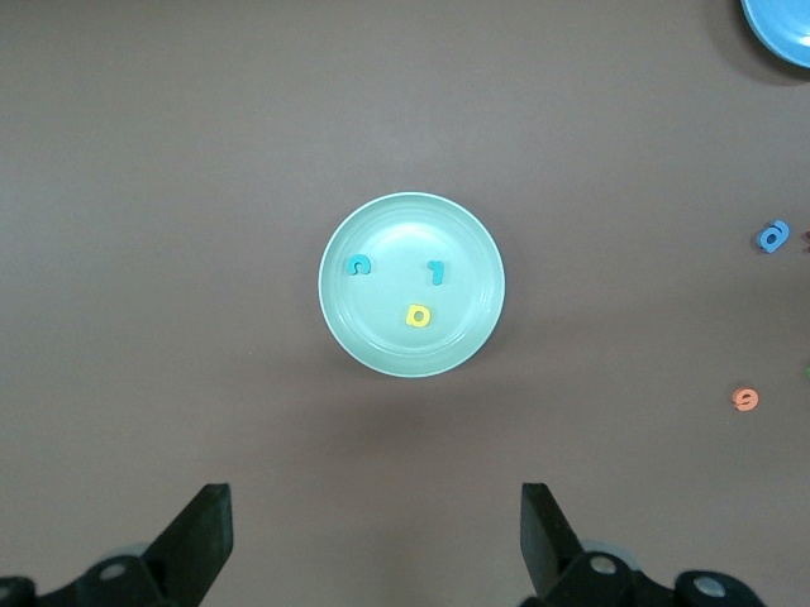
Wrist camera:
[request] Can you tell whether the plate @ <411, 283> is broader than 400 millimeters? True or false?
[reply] false
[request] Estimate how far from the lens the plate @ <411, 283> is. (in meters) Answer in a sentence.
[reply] The z-distance from the camera to the plate @ <411, 283> is 0.539 meters.
